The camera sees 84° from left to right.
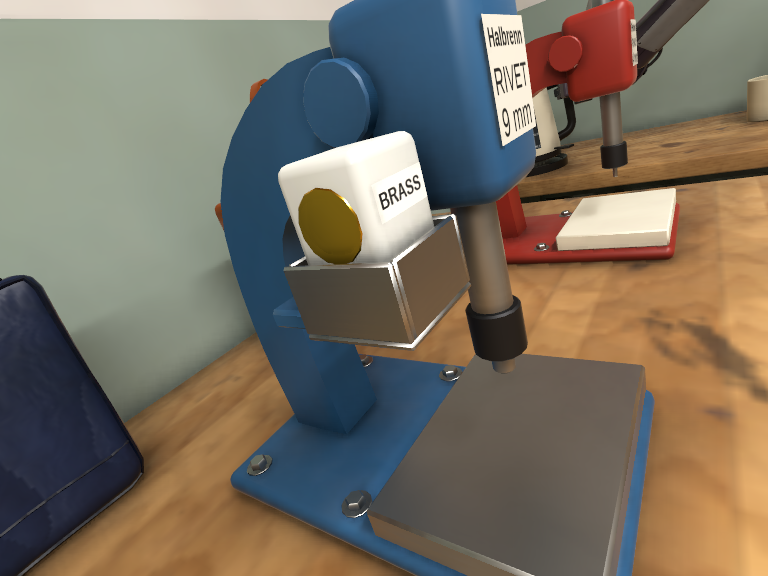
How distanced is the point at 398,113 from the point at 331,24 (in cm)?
5.1

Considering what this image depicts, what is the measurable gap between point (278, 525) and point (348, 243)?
258 mm

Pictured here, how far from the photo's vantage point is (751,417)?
0.292 metres

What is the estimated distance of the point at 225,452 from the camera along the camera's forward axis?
41.4 cm

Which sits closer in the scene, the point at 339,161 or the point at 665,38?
the point at 339,161

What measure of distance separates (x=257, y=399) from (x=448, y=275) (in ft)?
1.242

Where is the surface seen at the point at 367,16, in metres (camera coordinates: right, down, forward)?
(-0.007, -0.115, 0.181)

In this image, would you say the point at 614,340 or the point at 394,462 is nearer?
the point at 394,462

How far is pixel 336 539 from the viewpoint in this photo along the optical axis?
29.2 centimetres

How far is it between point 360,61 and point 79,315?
1.524 feet

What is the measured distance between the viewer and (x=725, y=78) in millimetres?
1187

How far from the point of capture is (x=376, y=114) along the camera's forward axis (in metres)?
0.198

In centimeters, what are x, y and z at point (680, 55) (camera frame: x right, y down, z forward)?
(84.1, -66.0, 121.6)

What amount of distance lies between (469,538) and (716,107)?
1.496 metres

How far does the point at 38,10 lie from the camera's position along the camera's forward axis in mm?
457

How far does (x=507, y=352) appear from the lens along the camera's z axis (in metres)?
0.244

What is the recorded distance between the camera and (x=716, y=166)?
88.7 cm

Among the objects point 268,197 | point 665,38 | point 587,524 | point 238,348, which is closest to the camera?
point 587,524

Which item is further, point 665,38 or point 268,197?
point 665,38

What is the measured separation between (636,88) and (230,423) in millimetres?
1466

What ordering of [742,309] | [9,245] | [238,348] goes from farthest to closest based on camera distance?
1. [238,348]
2. [9,245]
3. [742,309]

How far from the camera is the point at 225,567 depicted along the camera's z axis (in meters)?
0.296

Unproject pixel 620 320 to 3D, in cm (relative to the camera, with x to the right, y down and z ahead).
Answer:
(24.1, 3.3, 43.7)
